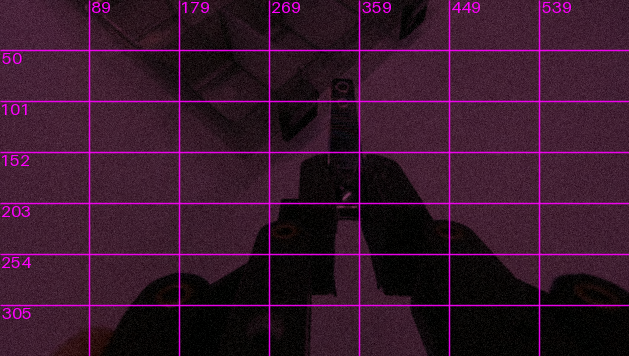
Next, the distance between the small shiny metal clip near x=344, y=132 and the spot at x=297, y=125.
~6.8 cm
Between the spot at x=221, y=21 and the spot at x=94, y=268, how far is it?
~15.0 cm
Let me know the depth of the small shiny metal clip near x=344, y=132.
~12.1 cm
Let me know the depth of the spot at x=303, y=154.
~19.2 cm
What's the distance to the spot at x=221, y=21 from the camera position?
~18.5 cm
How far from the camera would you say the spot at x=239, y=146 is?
~17.0 cm
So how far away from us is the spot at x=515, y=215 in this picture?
~18.4 cm
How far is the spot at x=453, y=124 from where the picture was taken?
~20.7 cm
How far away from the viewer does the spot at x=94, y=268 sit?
~16.2 cm
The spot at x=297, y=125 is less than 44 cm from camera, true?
Yes
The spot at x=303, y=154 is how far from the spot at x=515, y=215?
~12.8 cm
